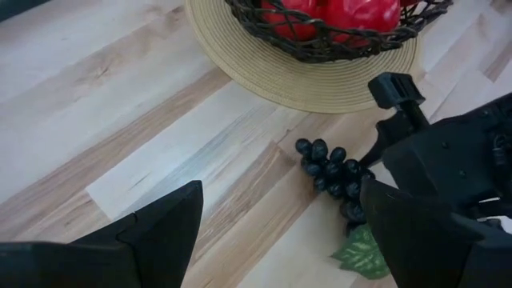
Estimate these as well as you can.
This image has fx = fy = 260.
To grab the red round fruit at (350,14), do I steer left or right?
Right
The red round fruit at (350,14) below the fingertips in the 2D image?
No
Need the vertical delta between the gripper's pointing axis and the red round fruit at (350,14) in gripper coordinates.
Up: 9.4 cm
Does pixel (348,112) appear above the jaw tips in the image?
Yes
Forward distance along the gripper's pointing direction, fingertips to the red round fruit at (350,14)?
Around 20.7 cm
